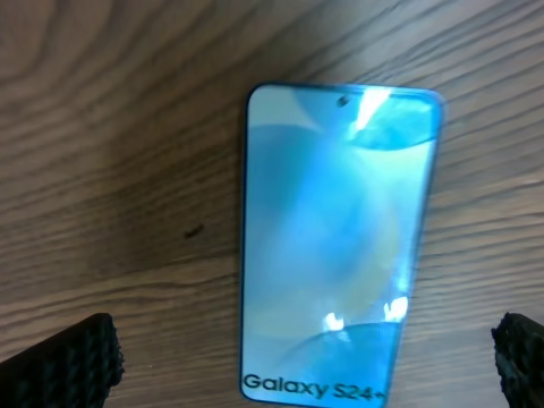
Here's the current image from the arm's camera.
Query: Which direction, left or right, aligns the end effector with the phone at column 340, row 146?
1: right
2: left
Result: 1: right
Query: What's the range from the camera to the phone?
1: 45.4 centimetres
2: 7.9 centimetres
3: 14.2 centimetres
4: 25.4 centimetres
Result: 3: 14.2 centimetres
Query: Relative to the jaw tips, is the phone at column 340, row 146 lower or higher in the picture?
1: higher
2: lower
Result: 1: higher
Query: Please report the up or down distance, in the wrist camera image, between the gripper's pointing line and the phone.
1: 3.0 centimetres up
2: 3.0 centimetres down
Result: 1: 3.0 centimetres up
